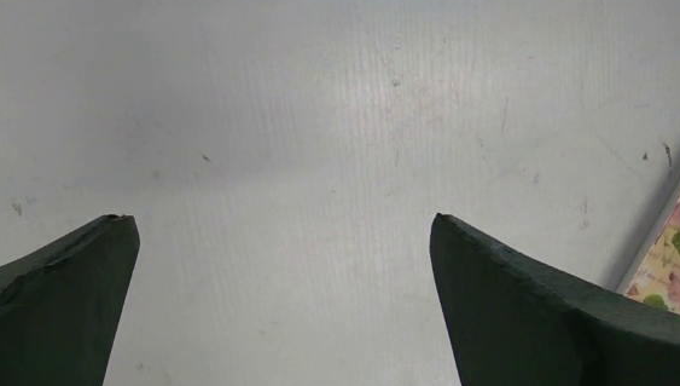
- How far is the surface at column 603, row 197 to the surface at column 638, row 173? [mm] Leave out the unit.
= 29
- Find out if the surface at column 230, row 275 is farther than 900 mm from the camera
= Nope.
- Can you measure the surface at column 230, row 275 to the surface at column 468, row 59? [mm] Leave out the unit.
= 219
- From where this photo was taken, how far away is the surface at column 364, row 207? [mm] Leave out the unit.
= 369
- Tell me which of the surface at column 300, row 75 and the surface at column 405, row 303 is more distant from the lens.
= surface at column 405, row 303
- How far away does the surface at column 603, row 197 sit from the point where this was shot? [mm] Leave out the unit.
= 391
